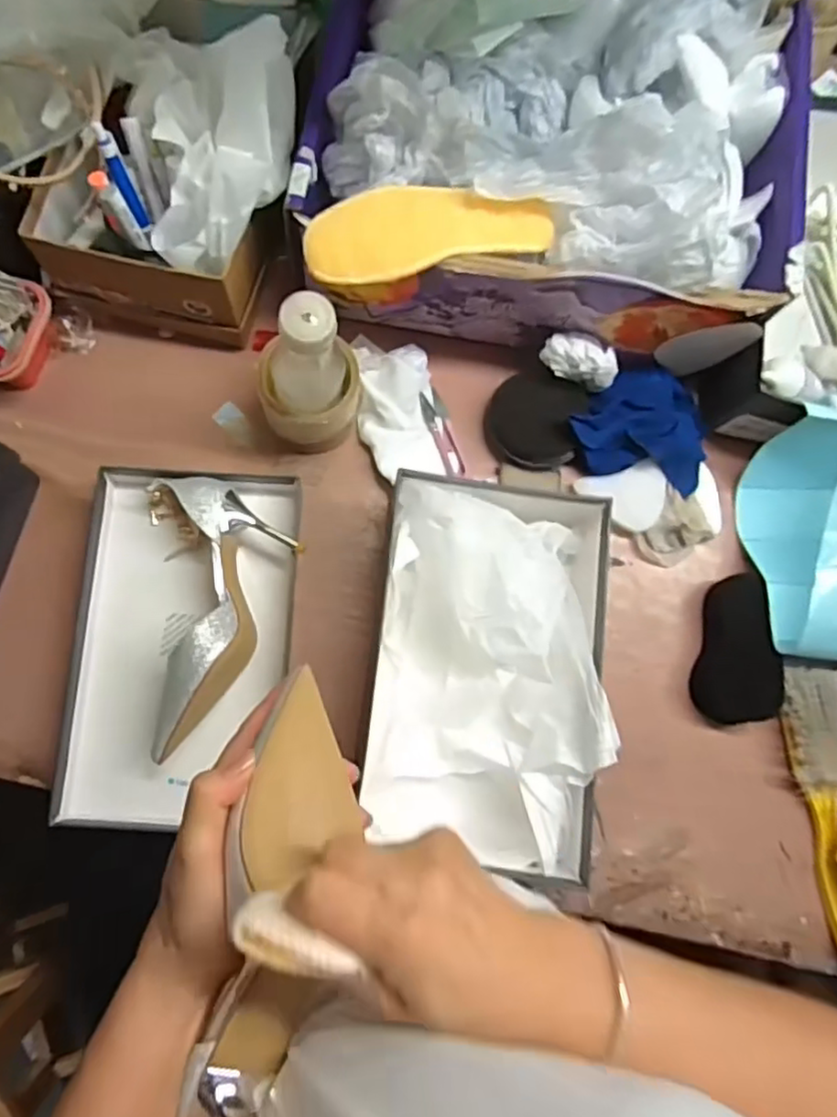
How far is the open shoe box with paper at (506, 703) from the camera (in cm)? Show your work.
Opposite edges: (524, 490), (485, 866)
Real span across the line of sight ≈ 30.8 cm
Span in pixels = √((524 − 485)² + (866 − 490)²) = 378 px
Focal length ≈ 660 px
Depth = focal length × real span ÷ span in pixels = 660 × 30.8 ÷ 378 = 53.8 cm
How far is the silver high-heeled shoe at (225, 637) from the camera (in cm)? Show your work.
Opposite edges: (164, 479), (163, 763)
Real span across the line of sight ≈ 24.5 cm
Span in pixels = √((164 − 163)² + (763 − 479)²) = 284 px
Depth = focal length × real span ÷ span in pixels = 660 × 24.5 ÷ 284 = 56.9 cm
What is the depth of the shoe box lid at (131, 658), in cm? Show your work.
Opposite edges: (206, 475), (156, 831)
Real span across the line of sight ≈ 31.5 cm
Span in pixels = √((206 − 156)² + (831 − 475)²) = 359 px
Depth = focal length × real span ÷ span in pixels = 660 × 31.5 ÷ 359 = 57.9 cm
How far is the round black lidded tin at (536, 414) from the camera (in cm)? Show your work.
Opposite edges: (484, 408), (586, 408)
Real span across the line of sight ≈ 9.6 cm
Span in pixels = 586 − 484 = 102 px
Depth = focal length × real span ÷ span in pixels = 660 × 9.6 ÷ 102 = 62.1 cm
